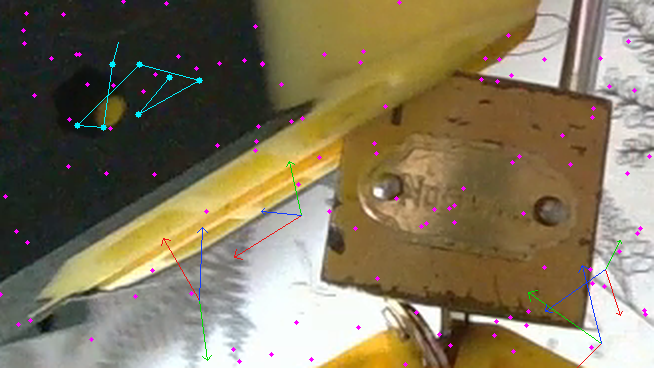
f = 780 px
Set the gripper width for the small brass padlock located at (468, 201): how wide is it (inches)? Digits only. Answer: 1.1
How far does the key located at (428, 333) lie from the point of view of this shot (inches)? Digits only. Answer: 3.4
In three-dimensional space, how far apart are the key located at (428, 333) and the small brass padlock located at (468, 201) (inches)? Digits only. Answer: 0.7
